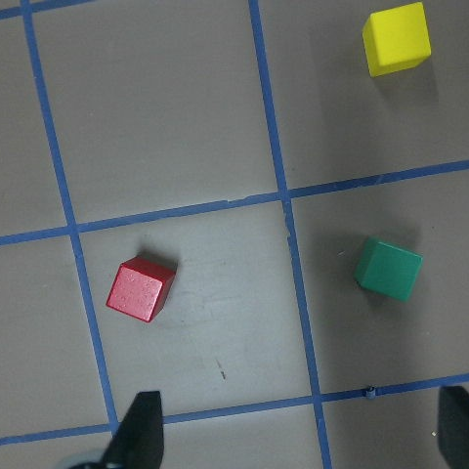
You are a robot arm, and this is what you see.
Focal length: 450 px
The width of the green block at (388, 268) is 5.8 cm.
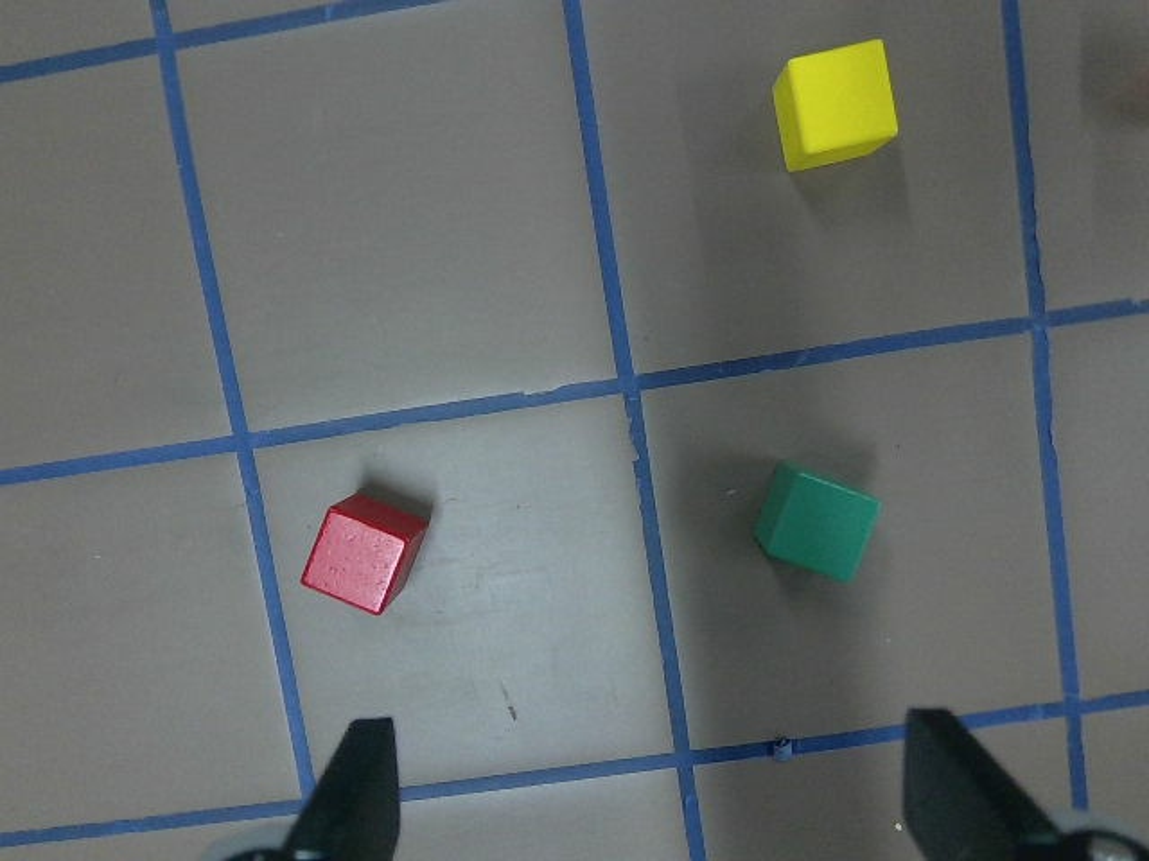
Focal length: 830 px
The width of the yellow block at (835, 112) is 5.9 cm.
